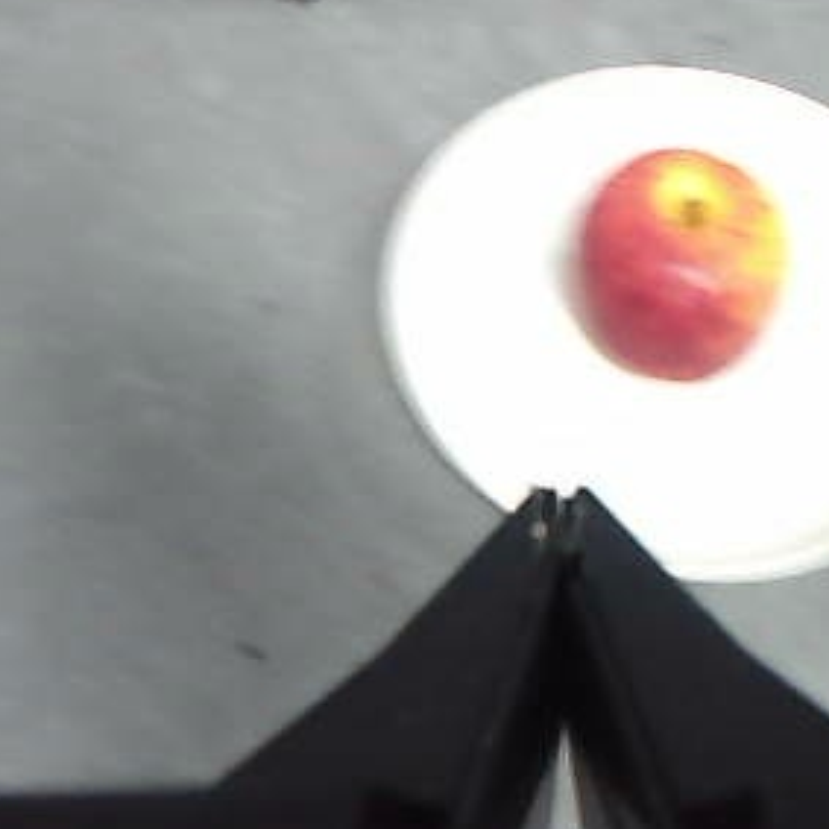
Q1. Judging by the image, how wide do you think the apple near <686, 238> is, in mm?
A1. 67 millimeters

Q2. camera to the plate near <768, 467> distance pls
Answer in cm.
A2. 44 centimeters

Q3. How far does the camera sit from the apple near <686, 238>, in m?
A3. 0.43 meters

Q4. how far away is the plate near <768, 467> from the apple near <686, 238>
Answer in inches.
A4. 3 inches

